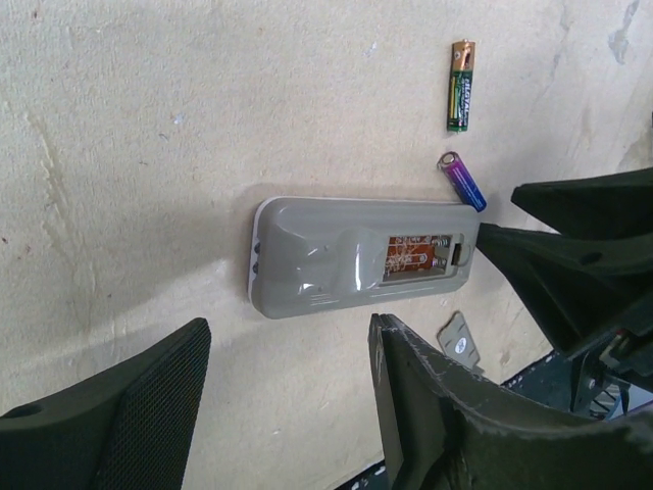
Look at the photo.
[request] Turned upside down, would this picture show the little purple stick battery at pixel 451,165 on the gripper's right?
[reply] no
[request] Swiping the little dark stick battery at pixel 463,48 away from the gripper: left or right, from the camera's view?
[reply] right
